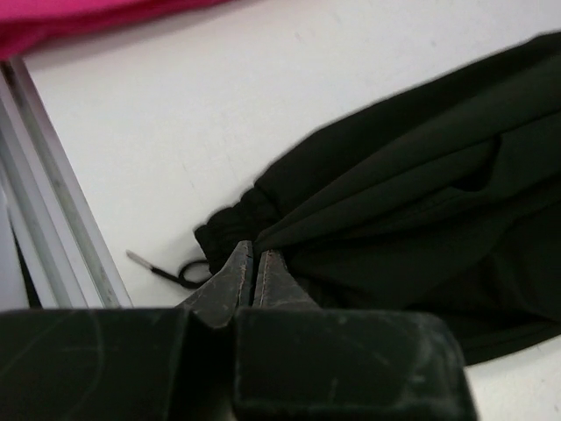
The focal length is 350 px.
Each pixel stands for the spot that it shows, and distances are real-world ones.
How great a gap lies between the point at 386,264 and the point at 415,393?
0.524 feet

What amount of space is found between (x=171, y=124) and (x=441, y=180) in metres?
0.197

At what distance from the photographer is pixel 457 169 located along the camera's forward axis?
179 mm

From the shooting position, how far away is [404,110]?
234 mm

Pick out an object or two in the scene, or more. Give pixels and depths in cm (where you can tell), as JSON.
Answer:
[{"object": "white worktop", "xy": [219, 105], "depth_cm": 27.5}, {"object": "trousers", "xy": [412, 202], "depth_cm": 17.8}, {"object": "thin black cord", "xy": [162, 274]}]

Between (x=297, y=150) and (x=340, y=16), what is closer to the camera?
(x=297, y=150)

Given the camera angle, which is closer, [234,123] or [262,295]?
[262,295]

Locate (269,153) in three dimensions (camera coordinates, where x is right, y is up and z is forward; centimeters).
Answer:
(-0.3, 4.6, 26.2)

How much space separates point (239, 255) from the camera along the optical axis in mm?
126

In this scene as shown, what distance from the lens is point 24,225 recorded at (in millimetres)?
253

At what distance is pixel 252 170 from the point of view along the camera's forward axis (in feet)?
0.843

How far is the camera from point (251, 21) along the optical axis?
307mm

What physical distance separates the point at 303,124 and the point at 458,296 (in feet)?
0.535

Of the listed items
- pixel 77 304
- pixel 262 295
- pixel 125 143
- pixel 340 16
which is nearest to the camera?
pixel 262 295

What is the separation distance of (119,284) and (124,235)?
0.033m

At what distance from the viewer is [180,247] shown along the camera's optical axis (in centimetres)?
23.5

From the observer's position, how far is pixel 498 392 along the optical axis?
0.699 feet

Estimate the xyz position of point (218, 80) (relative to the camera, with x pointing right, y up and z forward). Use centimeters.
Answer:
(-4.6, 11.0, 28.4)
